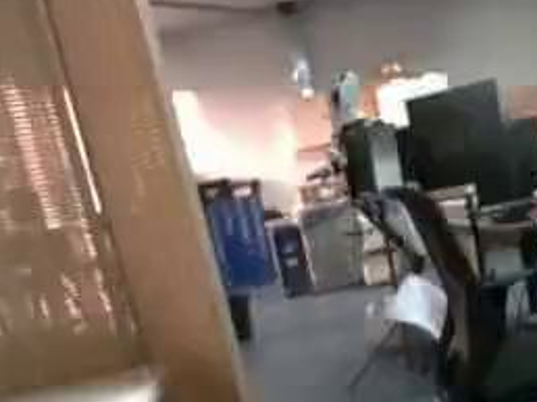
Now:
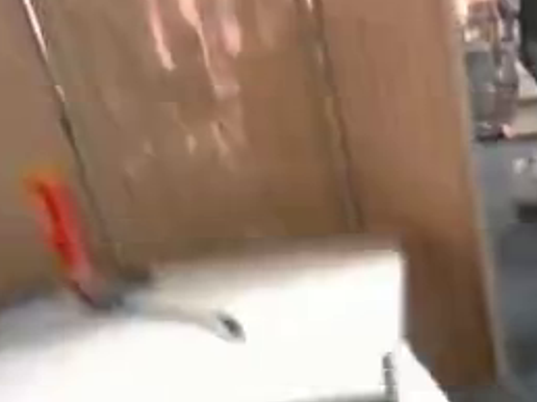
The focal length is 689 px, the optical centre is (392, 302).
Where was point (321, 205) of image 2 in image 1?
[93, 344]
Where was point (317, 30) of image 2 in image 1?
[80, 171]
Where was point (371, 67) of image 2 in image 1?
[126, 203]
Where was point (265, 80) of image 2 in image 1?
[27, 221]
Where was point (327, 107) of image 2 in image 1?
[94, 245]
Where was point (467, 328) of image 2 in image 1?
out of view
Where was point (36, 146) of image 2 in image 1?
out of view
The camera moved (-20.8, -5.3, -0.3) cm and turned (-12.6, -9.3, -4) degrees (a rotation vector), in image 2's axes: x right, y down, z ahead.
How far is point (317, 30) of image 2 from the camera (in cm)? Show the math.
In image 1: (80, 171)
Lens distortion: small
Without the rotation = (80, 171) rotated by (12.6, 9.3, 4) degrees = (205, -1)
Shift in x = 205 - 317 = -112 px
Pixels from centre = 205 - 392 = -187 px
Depth = (focal length * move right - pixels from centre * move ahead) / shift = (689 * (-20.8) - (-187) * (-0.3)) / (-112) = (-14331.2 - 56.1) / (-112) = -14387.3 / (-112) = 128.5 cm
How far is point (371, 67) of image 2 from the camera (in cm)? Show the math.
In image 1: (126, 203)
Lens distortion: small
Without the rotation = (126, 203) rotated by (12.6, 9.3, 4) degrees = (249, 34)
Shift in x = 249 - 371 = -122 px
Pixels from centre = 249 - 392 = -143 px
Depth = (focal length * move right - pixels from centre * move ahead) / shift = (689 * (-20.8) - (-143) * (-0.3)) / (-122) = (-14331.2 - 42.9) / (-122) = -14374.1 / (-122) = 117.8 cm
